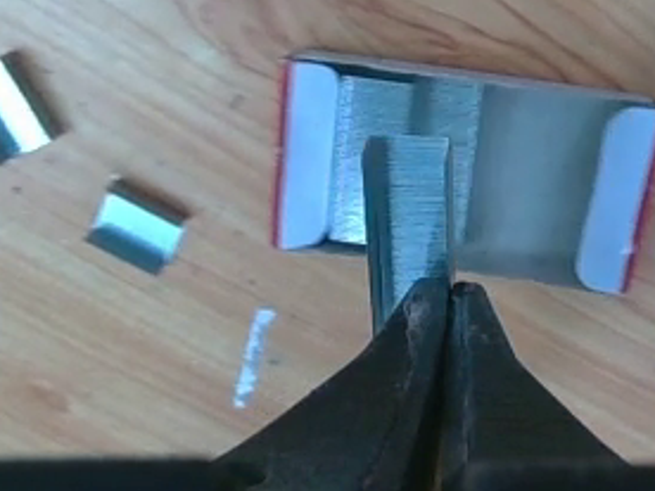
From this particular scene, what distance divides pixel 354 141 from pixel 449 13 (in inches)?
1.17

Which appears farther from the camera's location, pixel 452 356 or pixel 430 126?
pixel 430 126

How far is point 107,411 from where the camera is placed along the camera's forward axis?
0.220 meters

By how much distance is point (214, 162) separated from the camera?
19.0 cm

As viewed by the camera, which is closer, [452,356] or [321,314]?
[452,356]

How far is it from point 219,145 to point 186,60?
18mm

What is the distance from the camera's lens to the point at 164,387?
215mm

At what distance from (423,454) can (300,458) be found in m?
0.012

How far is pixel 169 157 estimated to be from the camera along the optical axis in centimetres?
19.1

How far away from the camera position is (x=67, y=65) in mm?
187

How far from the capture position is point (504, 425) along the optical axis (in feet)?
0.285

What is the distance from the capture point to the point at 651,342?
0.189 metres

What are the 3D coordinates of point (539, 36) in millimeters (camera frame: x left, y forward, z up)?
(-40, 167, 39)

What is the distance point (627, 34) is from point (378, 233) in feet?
0.199

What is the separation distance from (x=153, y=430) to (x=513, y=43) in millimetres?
119

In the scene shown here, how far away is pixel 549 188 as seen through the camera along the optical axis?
0.579 ft

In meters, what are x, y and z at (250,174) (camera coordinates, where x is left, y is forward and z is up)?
(0.015, 0.189, 0.014)

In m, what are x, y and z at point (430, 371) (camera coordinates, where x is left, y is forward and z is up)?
(-0.012, 0.104, -0.014)

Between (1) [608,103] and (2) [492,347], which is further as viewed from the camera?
(1) [608,103]

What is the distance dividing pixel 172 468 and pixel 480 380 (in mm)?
67

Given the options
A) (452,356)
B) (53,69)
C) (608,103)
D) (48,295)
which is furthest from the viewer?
(48,295)

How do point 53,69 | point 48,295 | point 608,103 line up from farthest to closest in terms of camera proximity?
1. point 48,295
2. point 53,69
3. point 608,103

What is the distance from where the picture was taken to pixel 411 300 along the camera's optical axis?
0.134 m
